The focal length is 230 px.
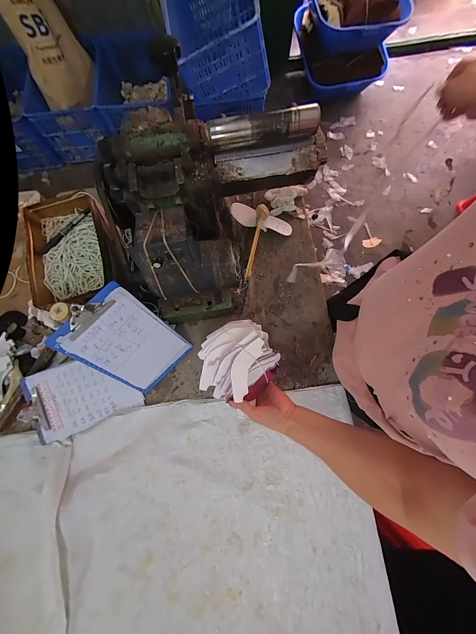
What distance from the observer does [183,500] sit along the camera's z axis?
1.490 ft

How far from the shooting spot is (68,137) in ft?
4.527

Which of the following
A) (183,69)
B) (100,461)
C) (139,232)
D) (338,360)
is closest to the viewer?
(139,232)

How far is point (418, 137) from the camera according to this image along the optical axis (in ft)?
4.948

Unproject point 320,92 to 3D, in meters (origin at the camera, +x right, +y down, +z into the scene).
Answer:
(0.534, -1.453, 1.477)

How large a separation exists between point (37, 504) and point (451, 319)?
28.52 inches

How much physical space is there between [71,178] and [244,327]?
72.34 inches

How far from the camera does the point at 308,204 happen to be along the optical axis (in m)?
1.375

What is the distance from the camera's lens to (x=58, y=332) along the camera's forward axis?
14.75 inches

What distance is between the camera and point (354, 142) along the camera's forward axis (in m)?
1.506

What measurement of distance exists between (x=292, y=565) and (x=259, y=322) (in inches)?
18.60

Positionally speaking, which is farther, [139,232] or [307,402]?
[307,402]

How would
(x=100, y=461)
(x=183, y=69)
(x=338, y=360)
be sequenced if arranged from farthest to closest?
(x=183, y=69) → (x=100, y=461) → (x=338, y=360)

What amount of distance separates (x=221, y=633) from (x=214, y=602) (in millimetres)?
46

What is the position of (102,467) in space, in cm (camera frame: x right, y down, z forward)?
(-27.7, 30.8, 46.7)

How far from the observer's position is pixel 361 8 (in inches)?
45.60

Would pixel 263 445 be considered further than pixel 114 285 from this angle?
Yes

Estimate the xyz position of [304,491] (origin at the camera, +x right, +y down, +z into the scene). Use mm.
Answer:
(133, 347, 455)

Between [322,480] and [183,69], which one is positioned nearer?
[322,480]

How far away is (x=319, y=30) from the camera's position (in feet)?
3.915

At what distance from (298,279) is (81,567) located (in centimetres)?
73.0

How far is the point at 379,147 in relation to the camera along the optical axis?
58.20 inches

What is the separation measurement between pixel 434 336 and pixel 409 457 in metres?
0.168
